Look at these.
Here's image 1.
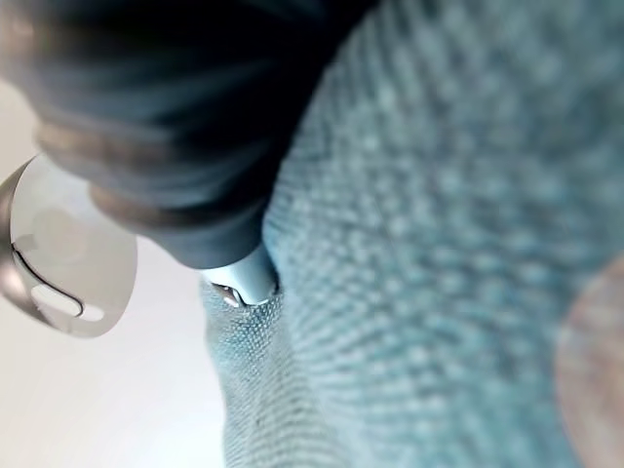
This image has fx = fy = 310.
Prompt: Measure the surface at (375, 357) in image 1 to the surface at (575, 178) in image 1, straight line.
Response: 4.4 centimeters

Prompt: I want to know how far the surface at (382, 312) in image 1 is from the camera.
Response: 6.2 centimeters

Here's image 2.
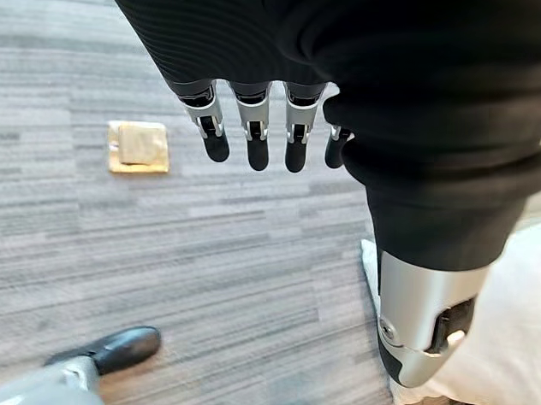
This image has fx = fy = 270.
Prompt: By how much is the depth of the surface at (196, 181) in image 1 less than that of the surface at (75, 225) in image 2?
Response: 45.0 centimeters

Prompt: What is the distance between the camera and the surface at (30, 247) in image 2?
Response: 48.2 centimeters

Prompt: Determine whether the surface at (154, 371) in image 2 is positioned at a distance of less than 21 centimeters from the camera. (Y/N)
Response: N

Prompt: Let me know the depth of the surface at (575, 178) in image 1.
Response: 4.0 centimeters

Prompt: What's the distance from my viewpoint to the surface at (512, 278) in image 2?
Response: 47.2 centimeters

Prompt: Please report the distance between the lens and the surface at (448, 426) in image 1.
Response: 5.3 centimeters

